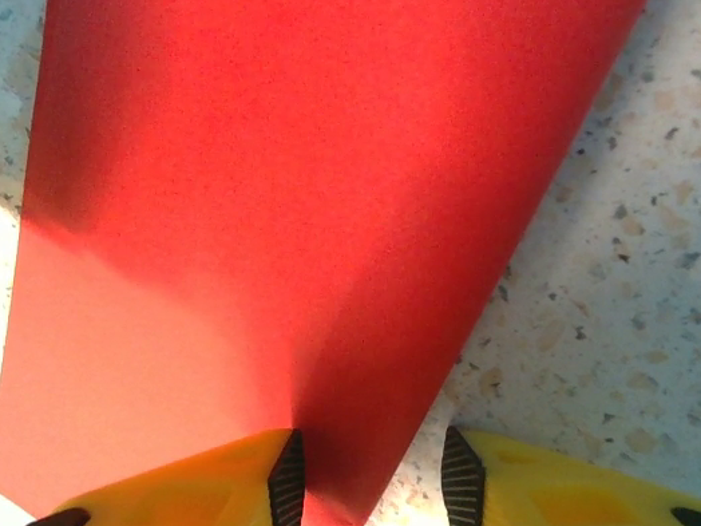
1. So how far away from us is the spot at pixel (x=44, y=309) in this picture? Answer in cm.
The camera is separated from the spot at pixel (x=44, y=309) by 12.0 cm.
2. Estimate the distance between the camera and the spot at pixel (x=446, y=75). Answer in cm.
The spot at pixel (x=446, y=75) has a depth from the camera of 7.3 cm.
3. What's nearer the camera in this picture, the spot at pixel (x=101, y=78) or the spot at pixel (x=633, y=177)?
In the depth comparison of the spot at pixel (x=101, y=78) and the spot at pixel (x=633, y=177), the closer one is the spot at pixel (x=633, y=177).
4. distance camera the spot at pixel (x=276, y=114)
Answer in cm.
The spot at pixel (x=276, y=114) appears at a camera distance of 8.4 cm.
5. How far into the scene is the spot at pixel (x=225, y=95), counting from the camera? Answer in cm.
The camera sees the spot at pixel (x=225, y=95) at a depth of 8.7 cm.
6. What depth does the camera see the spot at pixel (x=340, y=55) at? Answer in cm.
From the lens, the spot at pixel (x=340, y=55) is about 7.8 cm away.
